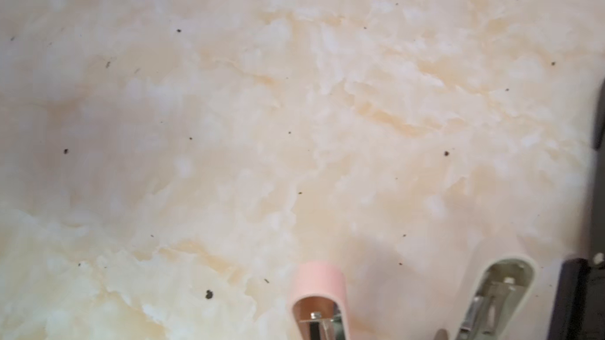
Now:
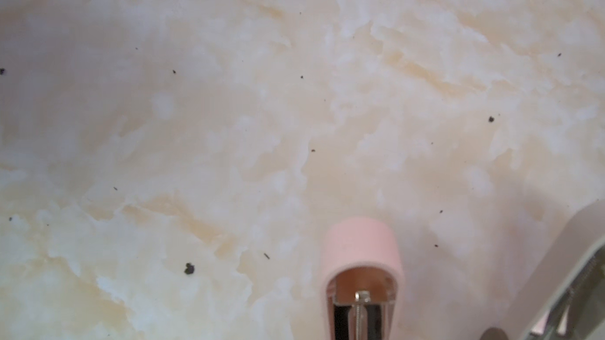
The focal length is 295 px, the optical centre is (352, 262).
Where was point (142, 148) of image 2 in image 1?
[170, 202]
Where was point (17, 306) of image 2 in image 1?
[88, 329]
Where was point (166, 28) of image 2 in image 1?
[182, 103]
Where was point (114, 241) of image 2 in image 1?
[153, 277]
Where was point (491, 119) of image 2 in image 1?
[446, 153]
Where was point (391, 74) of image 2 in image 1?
[362, 122]
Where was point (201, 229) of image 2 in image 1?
[216, 263]
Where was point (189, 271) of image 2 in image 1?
[208, 296]
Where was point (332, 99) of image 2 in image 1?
[314, 149]
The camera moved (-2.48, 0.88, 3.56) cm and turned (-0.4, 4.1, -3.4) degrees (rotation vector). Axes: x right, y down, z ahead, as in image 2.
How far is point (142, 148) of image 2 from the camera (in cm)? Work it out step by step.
Same point in image 1: (170, 202)
Lens distortion: small, but non-square pixels can throw off triangulation
Depth ~ 15.3 cm
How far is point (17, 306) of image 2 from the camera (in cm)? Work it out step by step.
Same point in image 1: (88, 329)
Lens distortion: small
With the camera's turn undone = (88, 329) rotated by (0.4, -4.1, 3.4) degrees = (44, 314)
Parallax in x = 44 - 17 = 27 px
Pixels from centre = 44 - 352 = -308 px
Depth = (focal length * move right - pixels from centre * move ahead) / parallax = (295 * (-2.48) - (-308) * 3.56) / 27 = (-731.6 - (-1096.48)) / 27 = 364.88 / 27 = 13.5 cm
